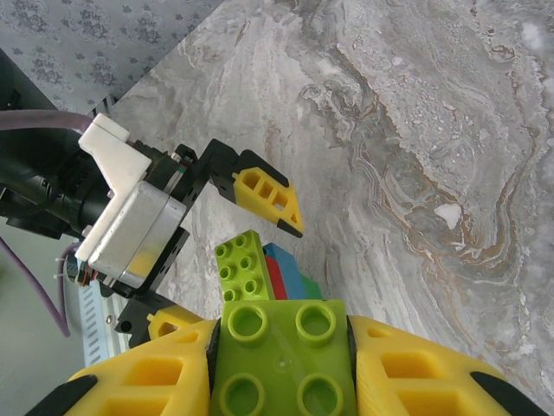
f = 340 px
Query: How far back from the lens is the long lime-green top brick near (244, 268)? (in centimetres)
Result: 21.6 cm
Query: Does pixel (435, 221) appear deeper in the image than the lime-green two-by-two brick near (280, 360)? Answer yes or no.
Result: Yes
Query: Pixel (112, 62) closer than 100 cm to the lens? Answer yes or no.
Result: Yes
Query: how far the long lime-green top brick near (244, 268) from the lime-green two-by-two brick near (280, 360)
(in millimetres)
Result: 141 mm
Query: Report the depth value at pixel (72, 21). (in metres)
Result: 0.541 m
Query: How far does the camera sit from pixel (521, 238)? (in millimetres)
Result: 241 mm
